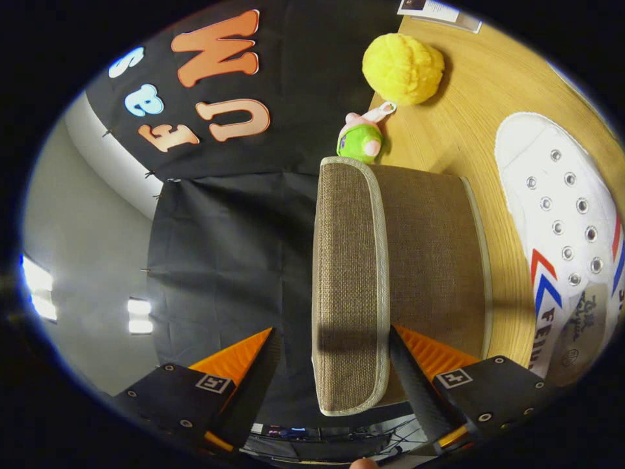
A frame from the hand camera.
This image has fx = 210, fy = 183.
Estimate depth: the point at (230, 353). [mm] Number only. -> 101
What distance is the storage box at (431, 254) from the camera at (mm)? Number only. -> 159
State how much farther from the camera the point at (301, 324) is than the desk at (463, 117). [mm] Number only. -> 675
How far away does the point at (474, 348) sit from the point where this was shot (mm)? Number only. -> 131
